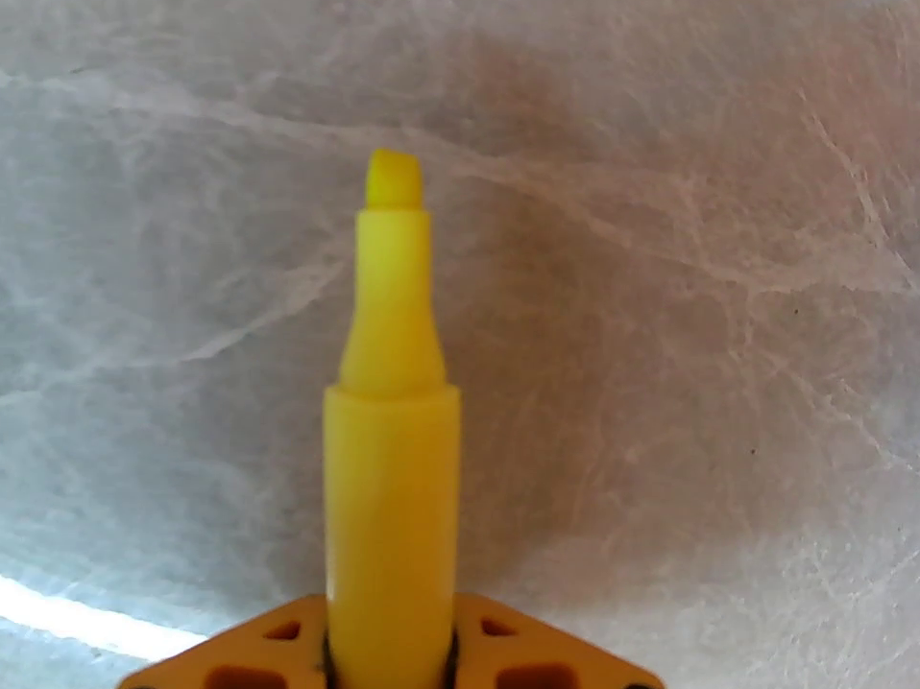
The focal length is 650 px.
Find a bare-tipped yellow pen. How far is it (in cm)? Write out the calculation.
Location: (391, 405)
Endpoints: (325, 443), (459, 443)
Span in the image = 459 - 325 = 134 px
Actual span: about 1.5 cm
Distance = focal length * actual span / span in the image = 650 * 1.5 / 134 = 7.3 cm
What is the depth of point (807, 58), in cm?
10.9
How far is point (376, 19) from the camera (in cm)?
10.5
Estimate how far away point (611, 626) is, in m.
0.109
